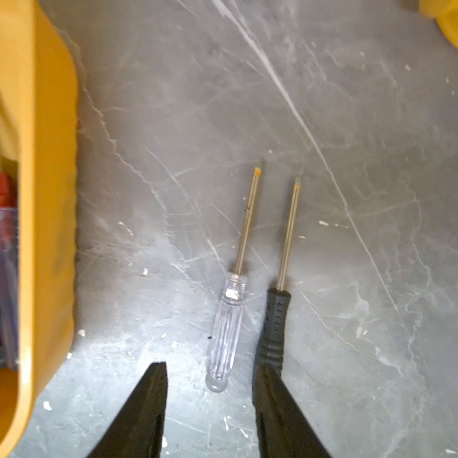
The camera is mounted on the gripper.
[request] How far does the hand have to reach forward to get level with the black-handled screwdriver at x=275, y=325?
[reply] 6.2 cm
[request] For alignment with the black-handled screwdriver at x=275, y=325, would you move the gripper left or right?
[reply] right
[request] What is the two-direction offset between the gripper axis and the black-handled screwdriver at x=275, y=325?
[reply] 4.7 cm right / 3.9 cm down
